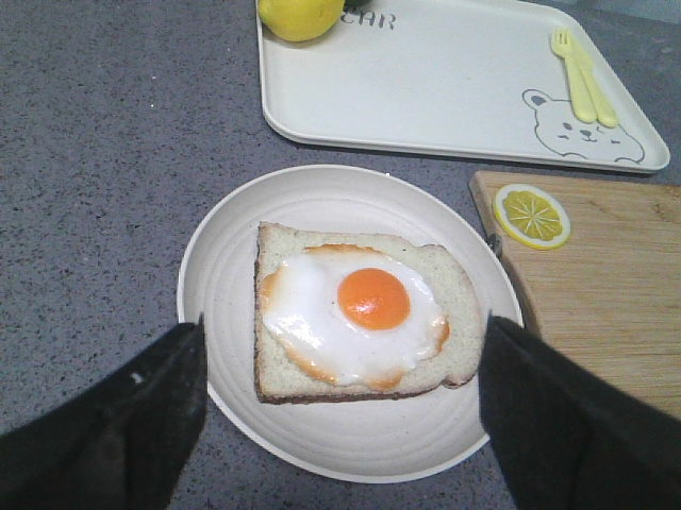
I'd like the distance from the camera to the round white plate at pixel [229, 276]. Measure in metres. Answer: roughly 0.308 m
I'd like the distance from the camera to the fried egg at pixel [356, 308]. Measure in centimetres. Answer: roughly 28.9 cm
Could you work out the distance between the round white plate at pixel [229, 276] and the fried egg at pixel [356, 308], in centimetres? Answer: roughly 7.9 cm
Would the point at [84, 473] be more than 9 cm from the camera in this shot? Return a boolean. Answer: false
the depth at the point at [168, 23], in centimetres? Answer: roughly 44.9 cm
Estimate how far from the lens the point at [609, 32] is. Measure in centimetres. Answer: roughly 65.5 cm
